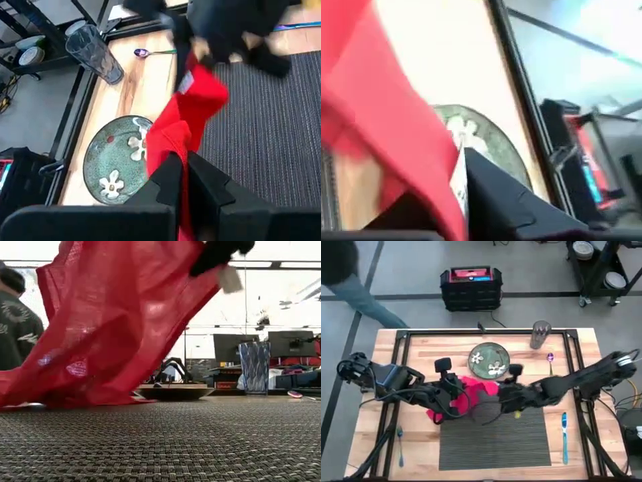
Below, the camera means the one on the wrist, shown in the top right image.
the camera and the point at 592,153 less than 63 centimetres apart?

no

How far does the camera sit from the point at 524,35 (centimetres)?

235.9 centimetres

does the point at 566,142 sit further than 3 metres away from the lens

no

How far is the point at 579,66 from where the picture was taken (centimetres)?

275.4 centimetres

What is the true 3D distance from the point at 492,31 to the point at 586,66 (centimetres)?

242.0 centimetres

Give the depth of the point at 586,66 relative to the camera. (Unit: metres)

2.844 metres

